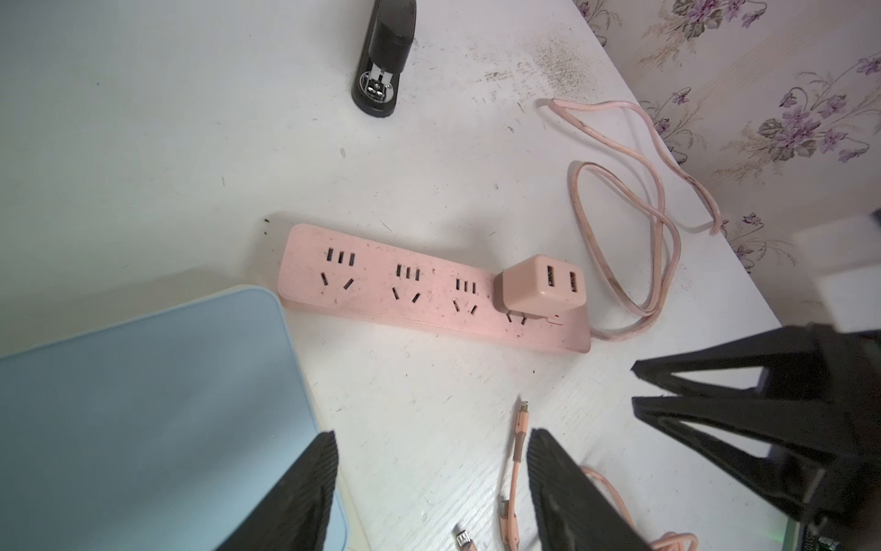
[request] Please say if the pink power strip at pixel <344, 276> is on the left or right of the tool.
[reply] Hmm, left.
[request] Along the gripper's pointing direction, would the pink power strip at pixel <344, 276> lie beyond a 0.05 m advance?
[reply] yes
